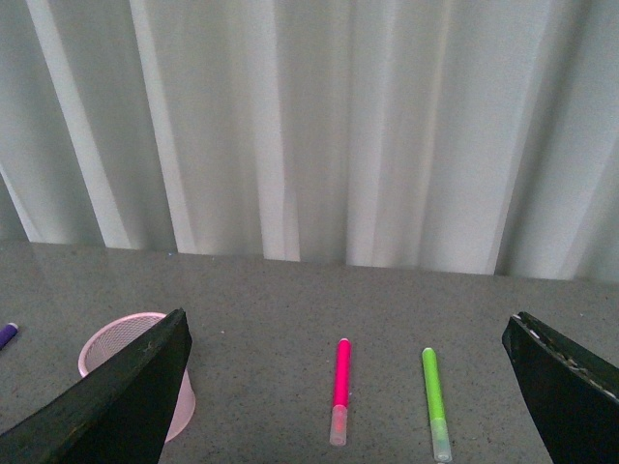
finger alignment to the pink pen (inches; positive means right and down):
1.1, 10.9
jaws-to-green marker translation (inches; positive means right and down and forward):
4.5, 10.9, 5.2
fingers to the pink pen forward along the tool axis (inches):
9.2
